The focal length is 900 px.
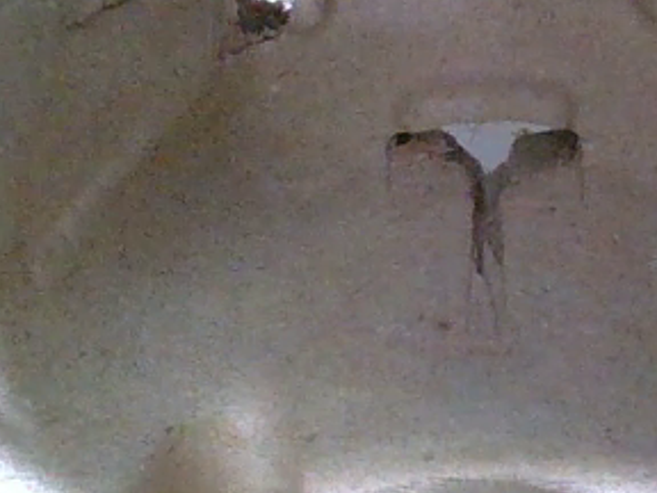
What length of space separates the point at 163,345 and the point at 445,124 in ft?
0.124

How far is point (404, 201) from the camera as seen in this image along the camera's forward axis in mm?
96

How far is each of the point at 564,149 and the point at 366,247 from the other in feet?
0.085

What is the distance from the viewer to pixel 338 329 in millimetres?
88

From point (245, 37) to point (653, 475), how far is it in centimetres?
6.1

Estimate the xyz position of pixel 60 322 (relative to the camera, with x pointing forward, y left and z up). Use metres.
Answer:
(0.083, 0.023, -0.007)

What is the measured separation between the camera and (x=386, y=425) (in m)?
0.081

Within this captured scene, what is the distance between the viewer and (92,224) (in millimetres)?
85

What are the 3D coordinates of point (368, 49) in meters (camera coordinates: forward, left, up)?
(0.098, -0.004, 0.021)

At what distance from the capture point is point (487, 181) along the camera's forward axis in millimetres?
97

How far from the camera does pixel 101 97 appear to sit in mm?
82

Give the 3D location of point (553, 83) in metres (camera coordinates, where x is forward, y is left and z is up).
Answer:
(0.096, -0.025, 0.018)

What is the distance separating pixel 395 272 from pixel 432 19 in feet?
0.091

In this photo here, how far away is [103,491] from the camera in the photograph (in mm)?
84

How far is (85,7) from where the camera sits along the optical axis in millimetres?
78

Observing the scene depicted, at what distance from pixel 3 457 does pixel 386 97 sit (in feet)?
0.168

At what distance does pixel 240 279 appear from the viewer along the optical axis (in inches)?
3.58
